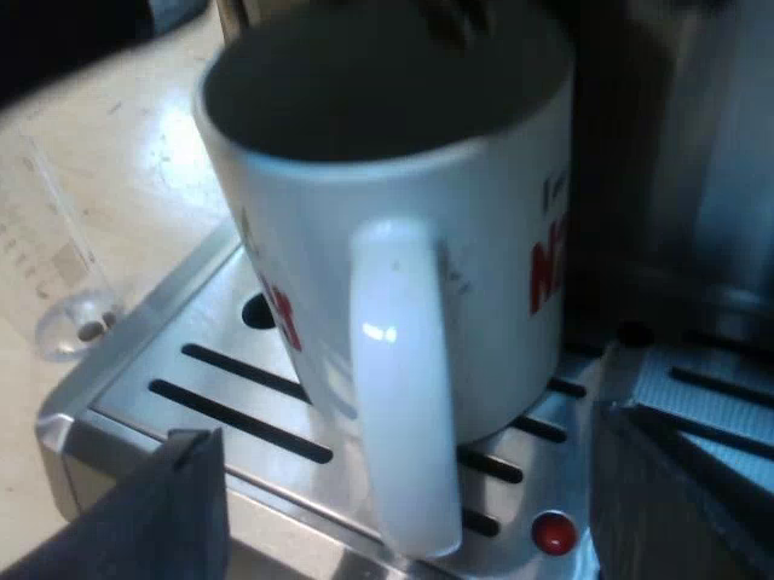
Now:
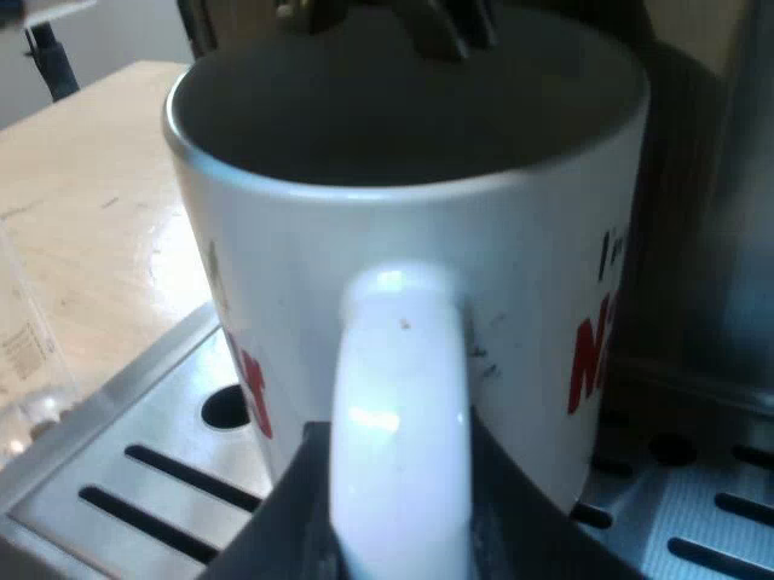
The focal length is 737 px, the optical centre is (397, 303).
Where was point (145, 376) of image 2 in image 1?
[183, 288]
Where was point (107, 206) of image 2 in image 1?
[110, 112]
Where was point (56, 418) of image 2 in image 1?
[100, 320]
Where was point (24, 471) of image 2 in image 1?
[98, 371]
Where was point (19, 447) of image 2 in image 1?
[69, 347]
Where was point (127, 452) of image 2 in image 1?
[183, 351]
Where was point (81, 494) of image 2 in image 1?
[150, 387]
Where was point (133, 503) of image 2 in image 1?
[195, 392]
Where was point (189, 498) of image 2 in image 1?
[241, 387]
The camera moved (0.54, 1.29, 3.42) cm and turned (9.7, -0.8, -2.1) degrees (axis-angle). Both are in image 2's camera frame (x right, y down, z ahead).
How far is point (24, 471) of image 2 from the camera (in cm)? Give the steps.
In image 1: (98, 371)
Lens distortion: small
Without the rotation = (98, 371) rotated by (-9.7, 0.8, 2.1) degrees = (97, 488)
Disparity in x = 97 - 24 = 73 px
Pixels from centre = 97 - 397 = -300 px
Depth = (focal length * move right - pixels from centre * move ahead) / disparity = (737 * 0.54 - (-300) * 3.42) / 73 = (397.98 - (-1026)) / 73 = 1423.98 / 73 = 19.5 cm
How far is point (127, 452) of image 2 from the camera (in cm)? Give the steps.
In image 1: (183, 351)
Lens distortion: small
Without the rotation = (183, 351) rotated by (-9.7, 0.8, 2.1) degrees = (185, 470)
Disparity in x = 185 - 127 = 58 px
Pixels from centre = 185 - 397 = -212 px
Depth = (focal length * move right - pixels from centre * move ahead) / disparity = (737 * 0.54 - (-212) * 3.42) / 58 = (397.98 - (-725.04)) / 58 = 1123.02 / 58 = 19.4 cm
